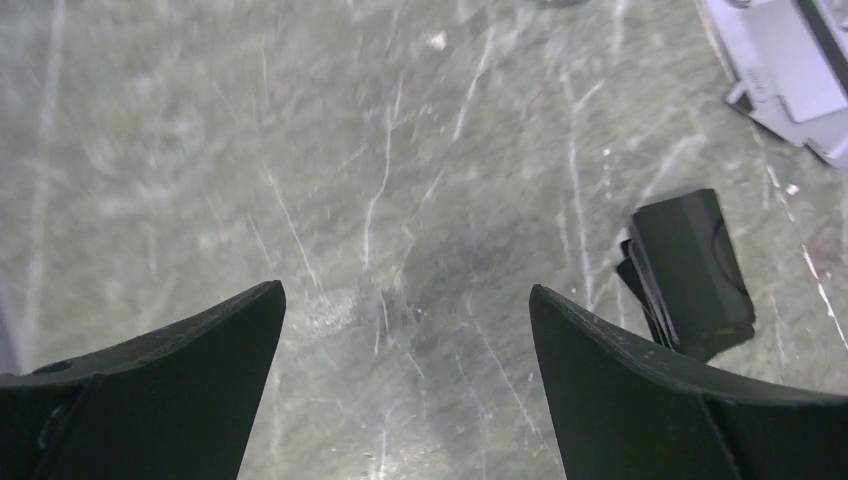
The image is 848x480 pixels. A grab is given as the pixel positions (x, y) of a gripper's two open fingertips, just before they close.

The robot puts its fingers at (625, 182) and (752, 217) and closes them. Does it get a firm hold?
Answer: No

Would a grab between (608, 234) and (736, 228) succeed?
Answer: Yes

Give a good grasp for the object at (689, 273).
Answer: [[613, 240], [745, 271]]

